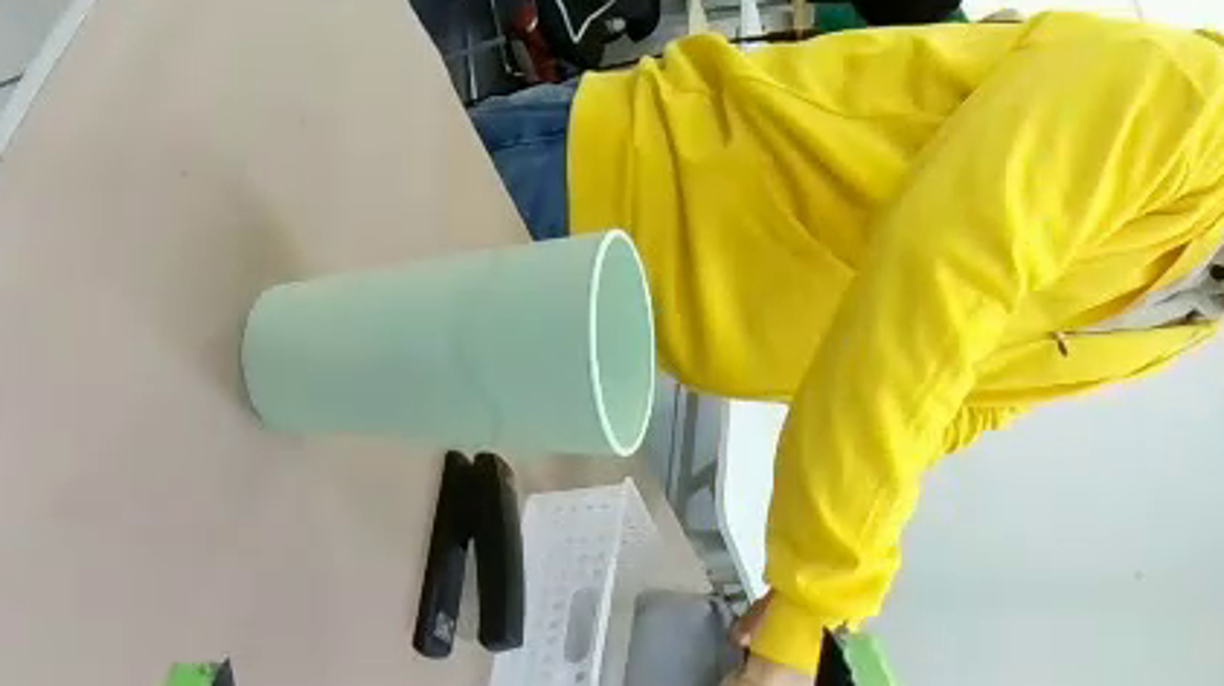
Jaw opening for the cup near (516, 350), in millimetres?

Close to 75 millimetres.

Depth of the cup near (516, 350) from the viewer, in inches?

The camera is 14.9 inches from the cup near (516, 350).

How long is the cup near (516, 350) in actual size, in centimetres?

Roughly 17.5 centimetres at its longest.

